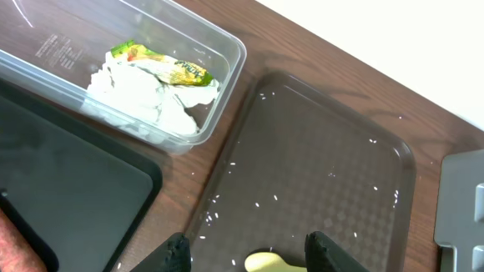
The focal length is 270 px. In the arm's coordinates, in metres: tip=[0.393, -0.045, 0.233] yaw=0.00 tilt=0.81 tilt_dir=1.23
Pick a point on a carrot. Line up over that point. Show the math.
Carrot: at (22, 266)
Where the gripper would land: (173, 236)
Offset right in the picture ≈ -0.132 m
Offset up in the picture ≈ -0.028 m
Picture right, in the arm's axes = (cos(yaw), sin(yaw)) = (cos(0.00), sin(0.00)) = (1.000, 0.000)
Picture up, in the arm's axes = (-sin(yaw), cos(yaw)) = (0.000, 1.000)
Move = offset right * picture right + offset up * picture up = -0.132 * (1.000, 0.000) + (-0.028) * (0.000, 1.000) = (-0.132, -0.028) m
Goal = tip + move = (0.393, -0.045) + (-0.132, -0.028) = (0.261, -0.073) m
Length of the move = sqrt((-0.132)^2 + (-0.028)^2) = 0.135 m
Lined up already (within 0.02 m)? 0.135 >= 0.02, so no
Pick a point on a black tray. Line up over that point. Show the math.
Black tray: at (307, 178)
Where the gripper would land: (173, 236)
Offset right in the picture ≈ 0.176 m
Offset up in the picture ≈ 0.080 m
Picture right, in the arm's axes = (cos(yaw), sin(yaw)) = (cos(0.00), sin(0.00)) = (1.000, 0.000)
Picture up, in the arm's axes = (-sin(yaw), cos(yaw)) = (0.000, 1.000)
Move = offset right * picture right + offset up * picture up = 0.176 * (1.000, 0.000) + 0.080 * (0.000, 1.000) = (0.176, 0.080) m
Goal = tip + move = (0.393, -0.045) + (0.176, 0.080) = (0.569, 0.035) m
Length of the move = sqrt(0.176^2 + 0.080^2) = 0.193 m
Lined up already (within 0.02 m)? 0.193 >= 0.02, so no
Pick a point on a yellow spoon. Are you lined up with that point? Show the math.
Yellow spoon: at (266, 266)
Where the gripper would land: (173, 236)
Offset right in the picture ≈ 0.113 m
Offset up in the picture ≈ -0.035 m
Picture right, in the arm's axes = (cos(yaw), sin(yaw)) = (cos(0.00), sin(0.00)) = (1.000, 0.000)
Picture up, in the arm's axes = (-sin(yaw), cos(yaw)) = (0.000, 1.000)
Move = offset right * picture right + offset up * picture up = 0.113 * (1.000, 0.000) + (-0.035) * (0.000, 1.000) = (0.113, -0.035) m
Goal = tip + move = (0.393, -0.045) + (0.113, -0.035) = (0.506, -0.080) m
Length of the move = sqrt(0.113^2 + (-0.035)^2) = 0.118 m
Lined up (within 0.02 m)? 0.118 >= 0.02, so no
